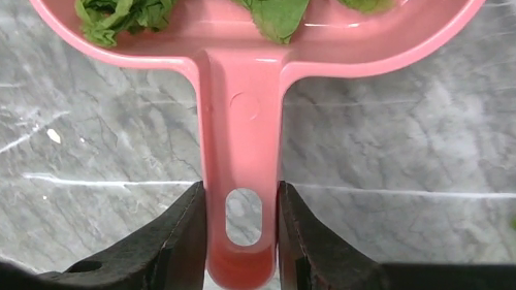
Q: the pink dustpan handle how wide
Report lengths in cm.
A: Looks like 2.5 centimetres.
Q: How big is the pink dustpan handle along its longest side? Report lengths in cm.
A: Around 8.4 centimetres long.
Q: distance camera the pink dustpan handle
Report lengths in cm.
A: It's about 12.8 centimetres away.
